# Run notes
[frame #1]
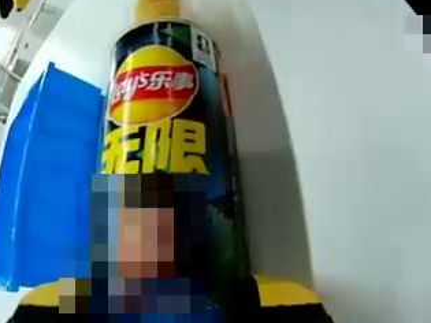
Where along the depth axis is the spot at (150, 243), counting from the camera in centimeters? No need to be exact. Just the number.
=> 9
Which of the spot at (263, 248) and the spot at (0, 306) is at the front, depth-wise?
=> spot at (263, 248)
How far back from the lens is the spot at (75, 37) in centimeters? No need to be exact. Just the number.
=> 50
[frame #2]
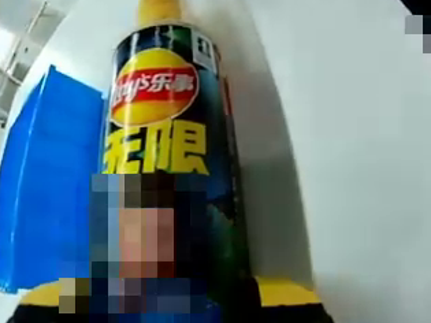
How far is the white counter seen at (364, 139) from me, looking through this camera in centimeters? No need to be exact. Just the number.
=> 11
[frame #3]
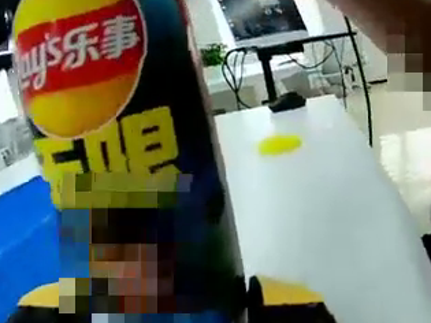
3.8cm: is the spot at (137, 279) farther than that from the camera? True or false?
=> True.
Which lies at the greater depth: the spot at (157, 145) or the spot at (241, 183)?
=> spot at (241, 183)
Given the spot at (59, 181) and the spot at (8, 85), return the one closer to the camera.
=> spot at (59, 181)
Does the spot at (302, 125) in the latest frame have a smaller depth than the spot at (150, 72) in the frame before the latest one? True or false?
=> False.
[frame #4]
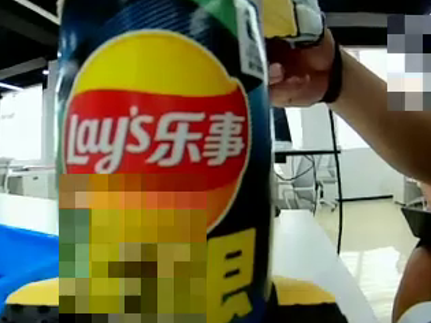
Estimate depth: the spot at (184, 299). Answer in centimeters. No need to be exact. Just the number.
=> 6
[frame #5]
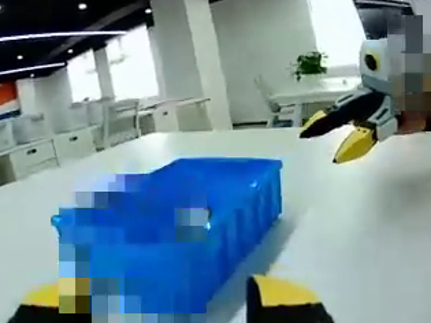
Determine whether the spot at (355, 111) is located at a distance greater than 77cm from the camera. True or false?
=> False.
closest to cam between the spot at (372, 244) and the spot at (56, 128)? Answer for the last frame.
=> spot at (372, 244)
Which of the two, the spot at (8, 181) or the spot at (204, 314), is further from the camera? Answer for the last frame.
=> spot at (8, 181)
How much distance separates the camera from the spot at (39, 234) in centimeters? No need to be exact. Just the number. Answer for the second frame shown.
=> 19
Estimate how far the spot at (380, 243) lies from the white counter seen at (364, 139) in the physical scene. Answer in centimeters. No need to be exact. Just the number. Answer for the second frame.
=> 4
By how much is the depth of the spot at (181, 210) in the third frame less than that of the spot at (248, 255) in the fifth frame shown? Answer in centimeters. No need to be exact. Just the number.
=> 21
